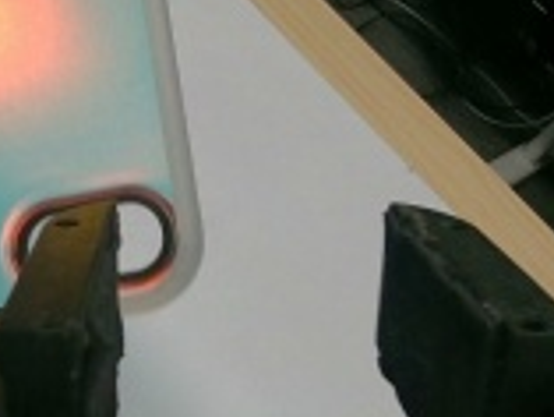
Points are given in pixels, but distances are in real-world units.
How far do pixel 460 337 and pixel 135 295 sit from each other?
7.0 centimetres

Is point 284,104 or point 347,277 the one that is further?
point 284,104

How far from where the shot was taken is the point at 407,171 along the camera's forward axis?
437 mm

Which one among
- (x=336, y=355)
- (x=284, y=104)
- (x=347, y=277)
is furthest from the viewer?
(x=284, y=104)

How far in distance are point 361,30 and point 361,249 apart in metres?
1.53

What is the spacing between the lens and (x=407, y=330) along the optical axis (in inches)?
3.72

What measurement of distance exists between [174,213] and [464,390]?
72 mm

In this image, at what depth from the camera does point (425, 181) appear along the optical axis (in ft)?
1.53

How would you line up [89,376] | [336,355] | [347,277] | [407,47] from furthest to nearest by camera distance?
[407,47], [347,277], [336,355], [89,376]

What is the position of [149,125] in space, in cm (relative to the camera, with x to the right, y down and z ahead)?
(-2.4, -1.5, 14.0)

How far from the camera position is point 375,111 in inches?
19.16

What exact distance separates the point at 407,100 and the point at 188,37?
16.5 centimetres

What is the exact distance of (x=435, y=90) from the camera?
6.028ft

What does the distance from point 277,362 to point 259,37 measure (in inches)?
8.41

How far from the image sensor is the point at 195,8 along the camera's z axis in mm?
440

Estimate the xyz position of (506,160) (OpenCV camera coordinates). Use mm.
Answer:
(490, -103, 1734)

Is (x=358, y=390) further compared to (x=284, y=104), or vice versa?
(x=284, y=104)

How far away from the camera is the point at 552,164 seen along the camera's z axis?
183.1 centimetres

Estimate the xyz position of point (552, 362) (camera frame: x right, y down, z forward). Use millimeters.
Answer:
(25, 14, 74)

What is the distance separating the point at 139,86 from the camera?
0.459 ft

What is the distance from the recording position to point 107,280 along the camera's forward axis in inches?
3.50

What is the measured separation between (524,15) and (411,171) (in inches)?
60.85

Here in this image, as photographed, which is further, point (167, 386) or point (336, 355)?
point (336, 355)
